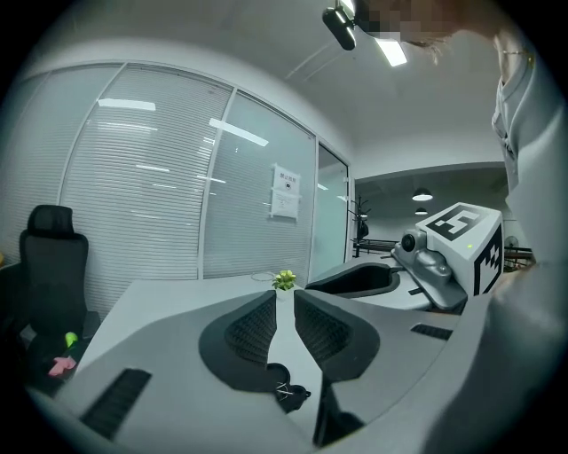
camera range to point (307, 274) = 142 centimeters
distance camera to point (278, 139) = 114 centimeters
nearer the camera, point (351, 188) or point (395, 227) = point (351, 188)
